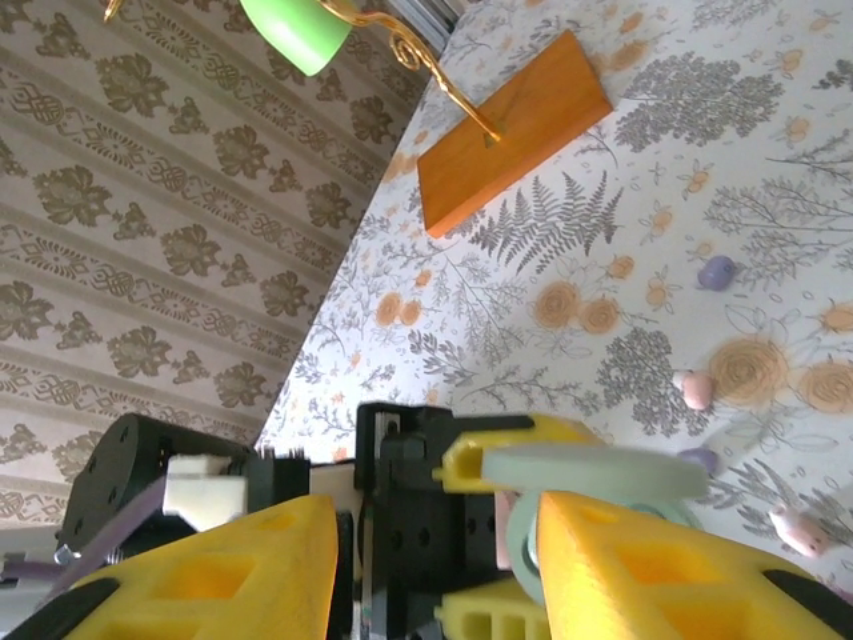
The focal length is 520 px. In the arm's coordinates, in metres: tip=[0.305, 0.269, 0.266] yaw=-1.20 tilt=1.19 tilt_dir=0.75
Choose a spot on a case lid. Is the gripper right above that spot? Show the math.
Case lid: at (593, 474)
Going straight down, the gripper lands at: (800, 606)
Gap right in the image: about 0.010 m, ignoring height (the point only appears left of the landing spot because of the viewpoint)
Gap up in the image: about 0.015 m
Image right, in the arm's axes = (cos(yaw), sin(yaw)) = (cos(-1.20), sin(-1.20)) = (0.362, -0.932)
Image up, in the arm's axes = (-sin(yaw), cos(yaw)) = (0.932, 0.362)
Move = gap right * image right + gap up * image up = 0.010 * (0.362, -0.932) + 0.015 * (0.932, 0.362) = (0.018, -0.004) m
Target = tip + move = (0.305, 0.269) + (0.018, -0.004) = (0.323, 0.265) m
Distance to move = sqrt(0.018^2 + (-0.004)^2) = 0.018 m
Lined up (within 0.02 m)? 0.018 < 0.02, so yes
